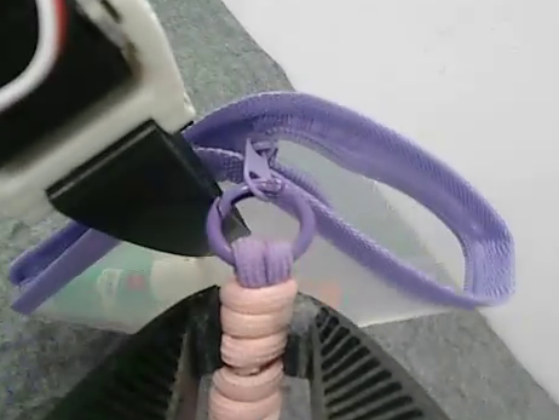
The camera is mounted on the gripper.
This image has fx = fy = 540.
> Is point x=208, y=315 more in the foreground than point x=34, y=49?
nope
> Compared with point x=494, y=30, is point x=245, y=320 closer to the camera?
yep
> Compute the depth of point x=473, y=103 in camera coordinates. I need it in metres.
about 0.475 m
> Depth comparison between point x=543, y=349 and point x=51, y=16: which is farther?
point x=543, y=349
